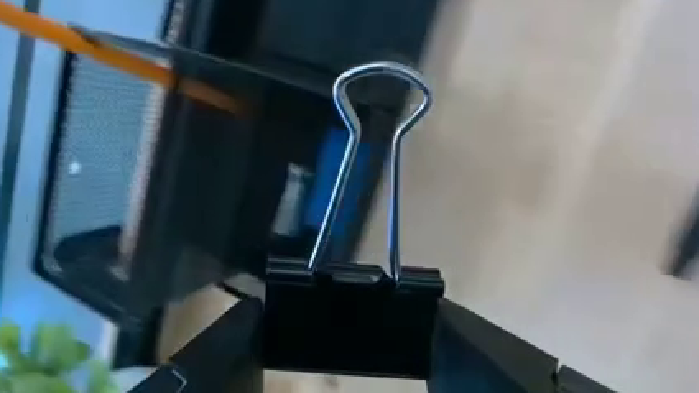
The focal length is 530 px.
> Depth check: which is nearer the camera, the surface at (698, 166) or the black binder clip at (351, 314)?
The black binder clip at (351, 314) is in front.
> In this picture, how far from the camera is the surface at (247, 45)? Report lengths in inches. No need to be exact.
It's 11 in away.
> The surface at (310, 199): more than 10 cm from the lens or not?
Yep.
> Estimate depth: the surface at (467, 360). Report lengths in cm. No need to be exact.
8 cm.
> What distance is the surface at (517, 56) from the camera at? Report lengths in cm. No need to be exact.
I'd estimate 23 cm.
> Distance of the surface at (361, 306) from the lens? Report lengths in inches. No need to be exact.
4 in or so.
